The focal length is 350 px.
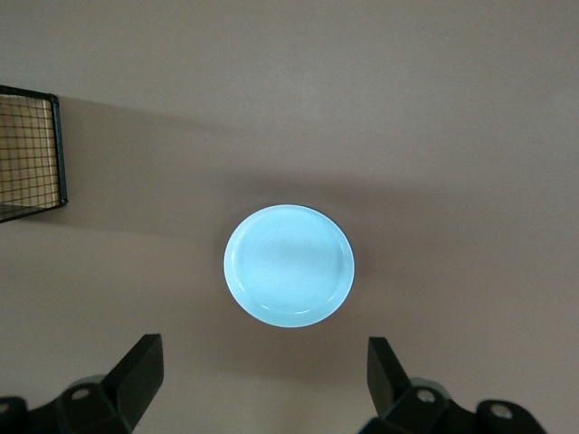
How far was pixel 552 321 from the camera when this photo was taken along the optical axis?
50.0cm

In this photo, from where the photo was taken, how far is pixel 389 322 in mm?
521

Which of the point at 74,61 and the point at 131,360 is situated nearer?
the point at 131,360

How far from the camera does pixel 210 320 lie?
545 millimetres

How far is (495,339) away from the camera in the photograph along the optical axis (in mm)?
514

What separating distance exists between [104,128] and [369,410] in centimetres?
58.9

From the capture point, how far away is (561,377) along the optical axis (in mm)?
519

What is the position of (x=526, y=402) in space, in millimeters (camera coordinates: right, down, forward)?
(362, 284, 534)

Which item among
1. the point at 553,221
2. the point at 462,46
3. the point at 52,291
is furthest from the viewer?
the point at 52,291

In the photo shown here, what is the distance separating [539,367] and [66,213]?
29.37 inches

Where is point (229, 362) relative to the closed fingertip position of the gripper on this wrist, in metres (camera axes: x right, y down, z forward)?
(-0.089, 0.171, 0.396)

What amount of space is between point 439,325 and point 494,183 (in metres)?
0.218

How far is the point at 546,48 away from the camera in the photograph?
0.421m

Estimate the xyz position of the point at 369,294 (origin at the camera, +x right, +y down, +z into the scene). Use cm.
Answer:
(11.4, 11.2, 51.4)

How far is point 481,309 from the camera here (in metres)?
0.505

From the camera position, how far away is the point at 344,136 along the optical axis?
46.4 cm

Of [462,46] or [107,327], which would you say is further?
[107,327]

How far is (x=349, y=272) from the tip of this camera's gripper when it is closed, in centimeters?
35.1

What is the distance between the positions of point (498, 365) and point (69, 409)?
59.0 cm

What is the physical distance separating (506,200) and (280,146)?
0.313m

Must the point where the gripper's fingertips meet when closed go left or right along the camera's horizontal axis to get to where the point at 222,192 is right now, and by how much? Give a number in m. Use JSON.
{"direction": "left", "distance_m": 0.088}

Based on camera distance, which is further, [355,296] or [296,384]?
[296,384]

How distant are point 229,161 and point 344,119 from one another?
16.5 cm

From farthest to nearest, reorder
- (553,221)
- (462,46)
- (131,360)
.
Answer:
(553,221) > (462,46) > (131,360)

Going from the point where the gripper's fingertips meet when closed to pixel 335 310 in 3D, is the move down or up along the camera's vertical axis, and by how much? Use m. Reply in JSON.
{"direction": "down", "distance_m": 0.074}

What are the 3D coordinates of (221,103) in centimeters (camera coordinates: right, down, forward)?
(-9.4, -15.4, 46.7)

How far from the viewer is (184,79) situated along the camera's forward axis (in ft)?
1.521
